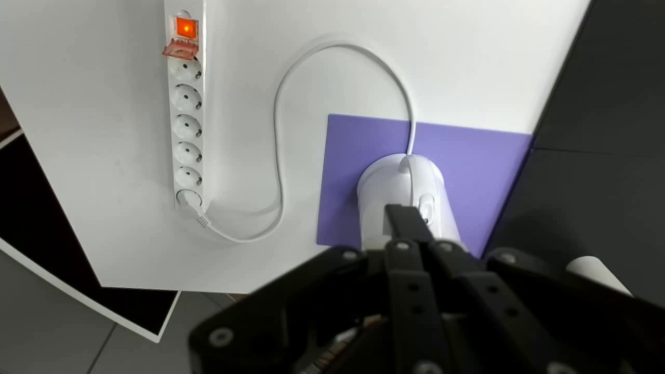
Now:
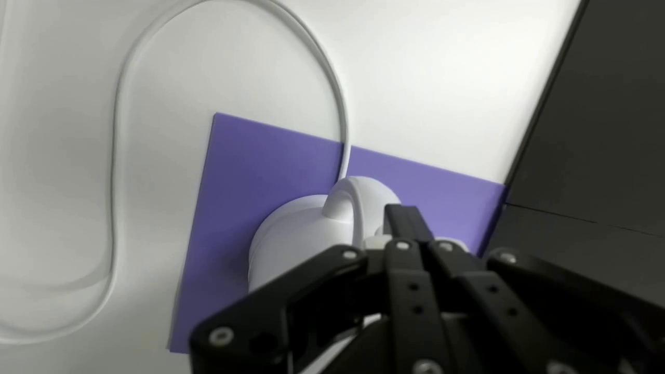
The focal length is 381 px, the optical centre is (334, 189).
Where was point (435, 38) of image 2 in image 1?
[471, 45]
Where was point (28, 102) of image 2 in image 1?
[230, 121]
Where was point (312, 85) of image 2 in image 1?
[387, 89]
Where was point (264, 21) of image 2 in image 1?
[353, 56]
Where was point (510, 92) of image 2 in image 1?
[534, 71]
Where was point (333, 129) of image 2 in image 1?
[403, 113]
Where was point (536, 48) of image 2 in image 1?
[553, 38]
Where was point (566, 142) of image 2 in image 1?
[582, 100]
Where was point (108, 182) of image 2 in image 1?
[275, 157]
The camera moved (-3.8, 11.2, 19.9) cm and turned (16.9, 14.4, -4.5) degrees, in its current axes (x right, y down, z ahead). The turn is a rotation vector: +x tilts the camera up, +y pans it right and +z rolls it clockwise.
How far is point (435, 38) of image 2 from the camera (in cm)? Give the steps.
Match in image 1: (471, 45)
Lens distortion: small
Corrected for the turn = (471, 45) rotated by (-16.9, -14.4, 4.5) degrees = (370, 175)
Disparity in y = 175 - 38 = 137 px
Pixels from centre = 175 - 189 = -14 px
Depth = (focal length · move down - pixels from centre · move ahead) / disparity = (381 · 11.2 - (-14) · 19.9) / 137 = (4267.2 - (-278.6)) / 137 = 4545.8 / 137 = 33.2 cm
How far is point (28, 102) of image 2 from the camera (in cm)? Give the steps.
Match in image 1: (230, 121)
Lens distortion: small
Corrected for the turn = (230, 121) rotated by (-16.9, -14.4, 4.5) degrees = (121, 221)
Disparity in y = 221 - 102 = 119 px
Pixels from centre = 221 - 189 = 32 px
Depth = (focal length · move down - pixels from centre · move ahead) / disparity = (381 · 11.2 - 32 · 19.9) / 119 = (4267.2 - 636.8) / 119 = 3630.4 / 119 = 30.5 cm
